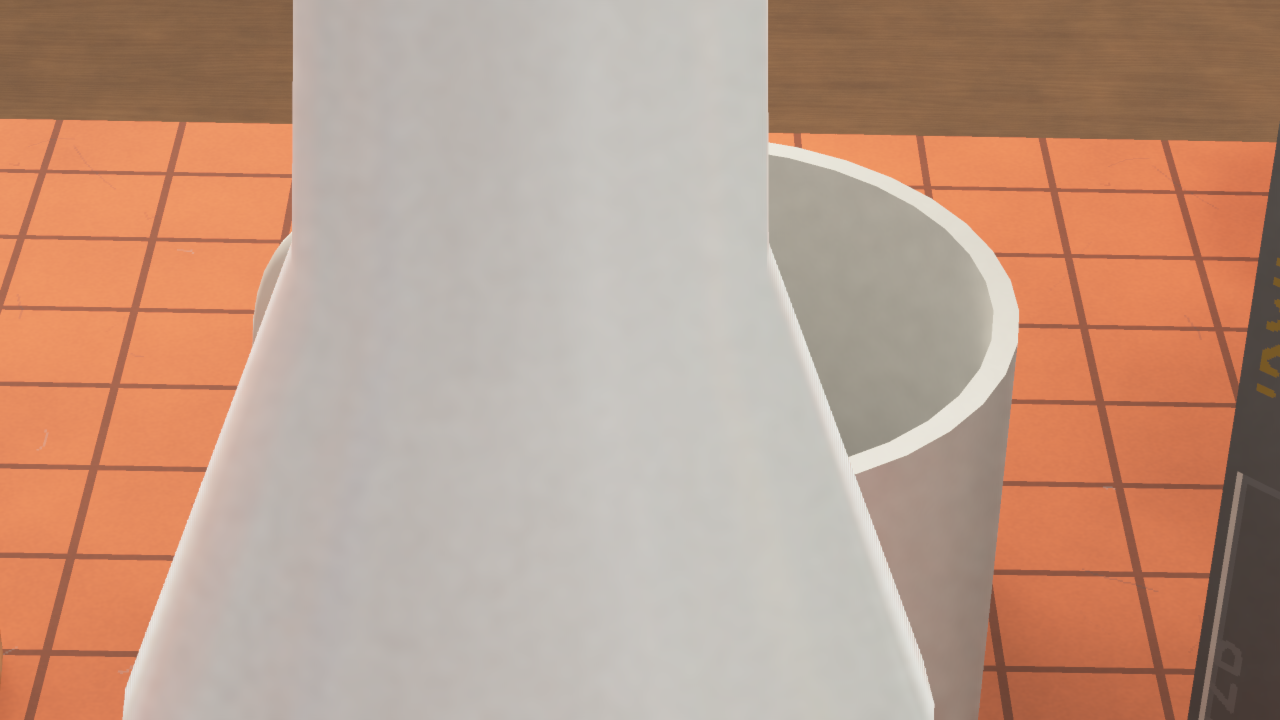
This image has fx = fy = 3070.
**Can you measure pixel 147,667 to pixel 840,337? Give it in centimetres. Reply in plain English.**
Around 18.9 centimetres.

**Camera-wise, pixel 840,337 or pixel 301,93, which is closer? Reply in plain English.**
Pixel 301,93.

**Distance, pixel 729,364 to pixel 301,93? Give it in centimetres. Reply in plain English.**
Roughly 3.3 centimetres.

**Pixel 1167,445 from pixel 781,112, distance? Give it in centimetres. Reply in plain English.**
Looks like 137.2 centimetres.

**From the camera, how far is pixel 781,112? Give it in centimetres. Reply in plain English.**
That's 186.0 centimetres.

**So how far away from us is pixel 729,364 in this picture? Give it in centimetres. Reply in plain English.**
Approximately 19.9 centimetres.

**Distance from camera to pixel 1167,445: does it exceed 90 centimetres? (Y/N)**
N

